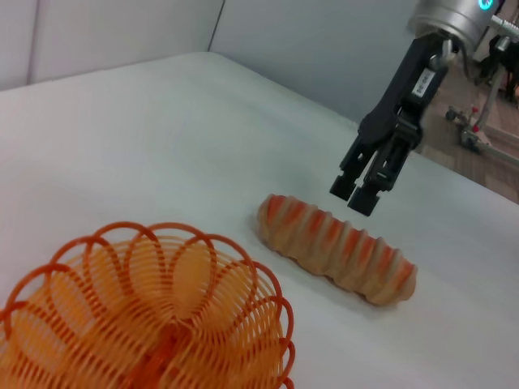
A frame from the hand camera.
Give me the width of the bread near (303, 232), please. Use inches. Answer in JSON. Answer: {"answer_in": 1.9}
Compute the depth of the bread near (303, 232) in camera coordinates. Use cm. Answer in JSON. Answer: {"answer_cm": 39.3}
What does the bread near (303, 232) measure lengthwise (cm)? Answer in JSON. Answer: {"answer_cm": 13.6}
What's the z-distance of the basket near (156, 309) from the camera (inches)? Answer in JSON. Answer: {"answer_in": 11.3}
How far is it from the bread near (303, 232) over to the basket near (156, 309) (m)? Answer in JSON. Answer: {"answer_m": 0.148}
